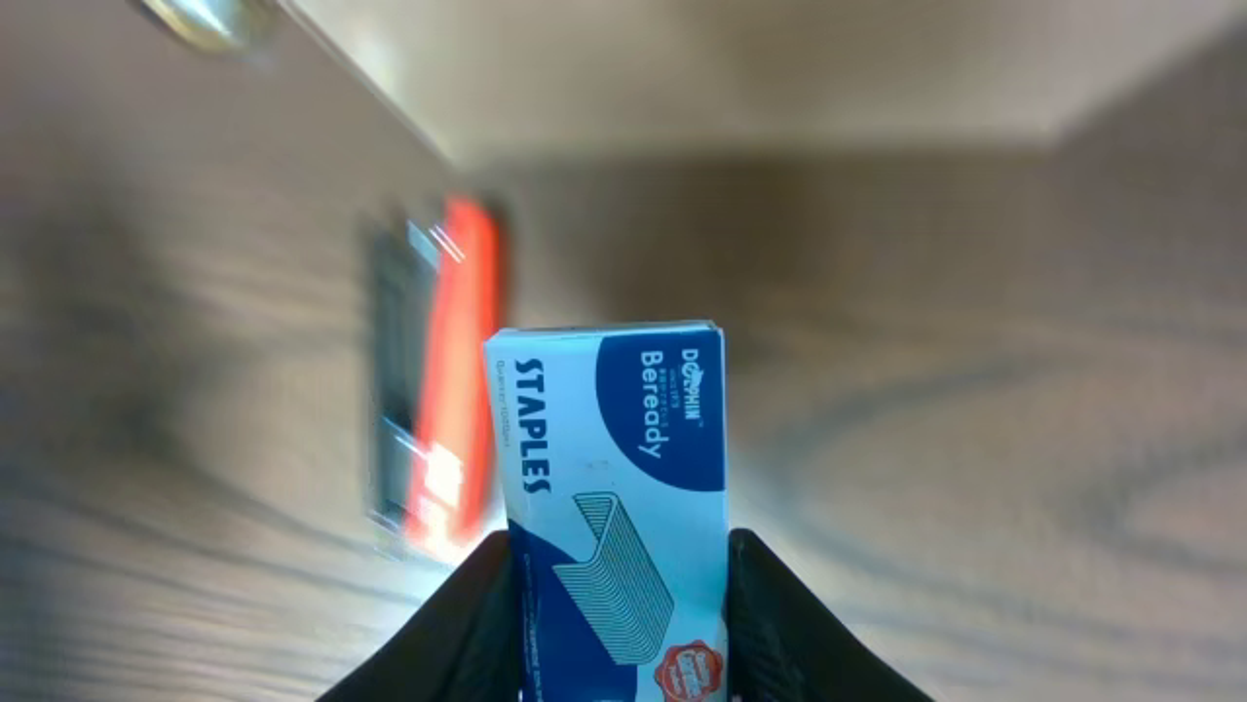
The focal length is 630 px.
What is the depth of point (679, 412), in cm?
7.7
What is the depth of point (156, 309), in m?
0.224
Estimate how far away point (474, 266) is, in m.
0.203
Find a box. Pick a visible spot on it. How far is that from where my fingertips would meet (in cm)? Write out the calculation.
Where the fingertips would meet: at (616, 580), depth ≈ 9.5 cm
Box: at (604, 392), depth ≈ 7.7 cm
Ahead = object depth − fingertip depth = 7.7 − 9.5 = -1.8 cm
Right of the fingertips ≈ -0.1 cm
Down from the fingertips ≈ -2.9 cm
Distance = √(ahead² + right² + down²) = √((-1.8)² + (-0.1)² + (-2.9)²) = 3.4 cm
